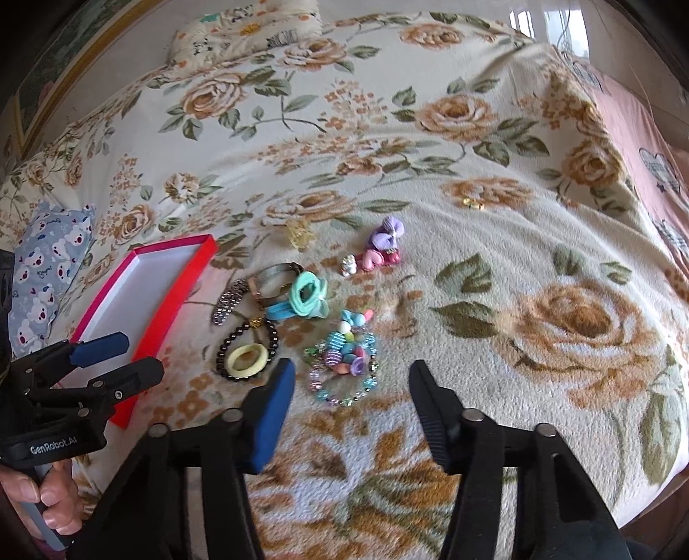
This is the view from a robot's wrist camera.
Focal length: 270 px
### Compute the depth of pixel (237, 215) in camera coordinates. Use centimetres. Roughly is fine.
Approx. 42 cm.

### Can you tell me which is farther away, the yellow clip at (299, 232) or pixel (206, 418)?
The yellow clip at (299, 232).

